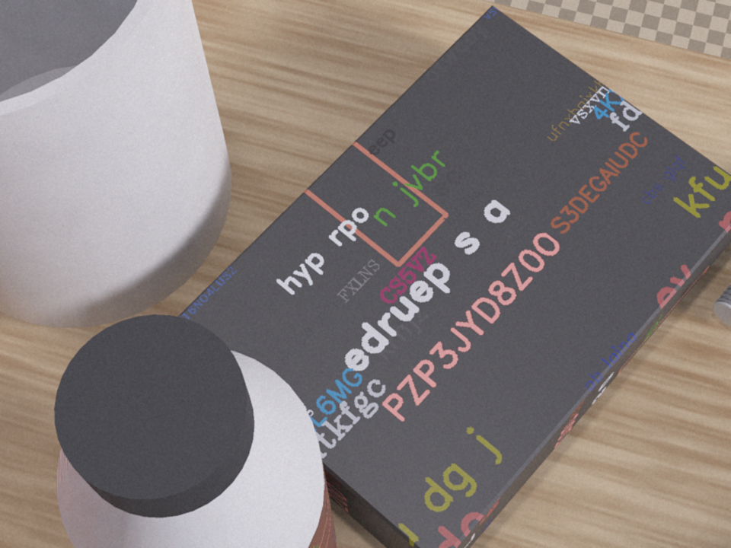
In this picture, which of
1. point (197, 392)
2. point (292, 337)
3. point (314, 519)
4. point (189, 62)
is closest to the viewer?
point (197, 392)

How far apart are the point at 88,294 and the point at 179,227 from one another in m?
0.029

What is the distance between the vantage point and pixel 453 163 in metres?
0.330

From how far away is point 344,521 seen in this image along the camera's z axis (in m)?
0.325

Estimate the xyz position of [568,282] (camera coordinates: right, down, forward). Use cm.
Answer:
(5.1, 0.2, 31.6)

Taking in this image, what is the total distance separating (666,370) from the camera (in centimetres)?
34.0

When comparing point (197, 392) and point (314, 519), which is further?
point (314, 519)

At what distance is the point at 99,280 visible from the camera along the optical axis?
1.058ft

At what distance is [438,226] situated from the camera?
32.3cm

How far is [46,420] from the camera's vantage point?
33.7cm

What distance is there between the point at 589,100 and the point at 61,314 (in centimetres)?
15.2

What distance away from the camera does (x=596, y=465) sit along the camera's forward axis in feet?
1.082

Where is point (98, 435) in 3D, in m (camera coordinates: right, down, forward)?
(-0.041, 0.025, 0.195)

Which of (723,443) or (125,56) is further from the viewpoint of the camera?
(723,443)

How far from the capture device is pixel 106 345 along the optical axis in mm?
201

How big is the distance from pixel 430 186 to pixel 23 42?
12.5 centimetres

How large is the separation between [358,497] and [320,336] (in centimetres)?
4.1

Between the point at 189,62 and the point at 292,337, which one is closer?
the point at 189,62

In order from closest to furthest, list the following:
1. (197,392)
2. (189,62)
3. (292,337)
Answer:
(197,392) → (189,62) → (292,337)

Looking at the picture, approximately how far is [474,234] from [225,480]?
138mm

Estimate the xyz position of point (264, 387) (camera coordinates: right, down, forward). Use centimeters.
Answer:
(-1.8, 2.0, 22.8)

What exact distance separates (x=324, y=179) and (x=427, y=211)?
0.028 metres

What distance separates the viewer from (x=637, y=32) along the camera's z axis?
1.336m
